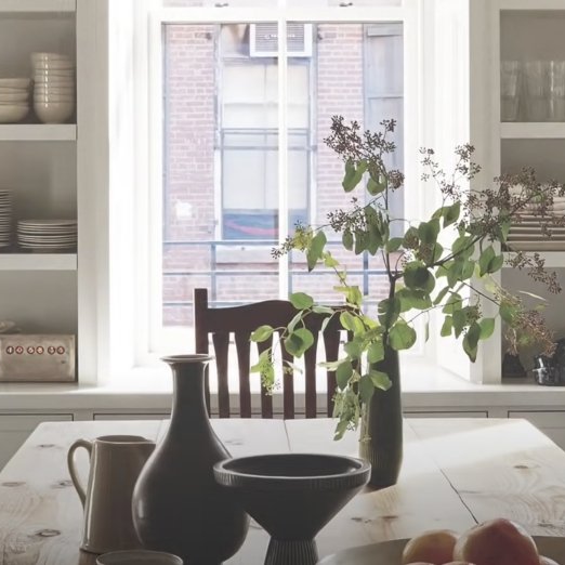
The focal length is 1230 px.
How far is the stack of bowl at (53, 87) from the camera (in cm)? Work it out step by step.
Edges: (52, 52), (54, 123)
Actual size ≈ 19.8 cm
Size in pixels = √((54 - 52)² + (123 - 52)²) = 71 px
Distance from the camera = focal length × actual size / size in pixels = 1230 × 19.8 / 71 = 343.0 cm
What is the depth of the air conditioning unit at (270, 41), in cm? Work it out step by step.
Edges: (247, 40), (313, 40)
Actual size ≈ 20.9 cm
Size in pixels = 313 - 247 = 66 px
Distance from the camera = focal length × actual size / size in pixels = 1230 × 20.9 / 66 = 389.5 cm
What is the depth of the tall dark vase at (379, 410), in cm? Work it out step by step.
Edges: (387, 348), (387, 487)
Actual size ≈ 22.2 cm
Size in pixels = 487 - 348 = 139 px
Distance from the camera = focal length × actual size / size in pixels = 1230 × 22.2 / 139 = 196.4 cm
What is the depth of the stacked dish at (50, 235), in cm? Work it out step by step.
Edges: (16, 235), (77, 235)
Actual size ≈ 17.1 cm
Size in pixels = 77 - 16 = 61 px
Distance from the camera = focal length × actual size / size in pixels = 1230 × 17.1 / 61 = 344.8 cm
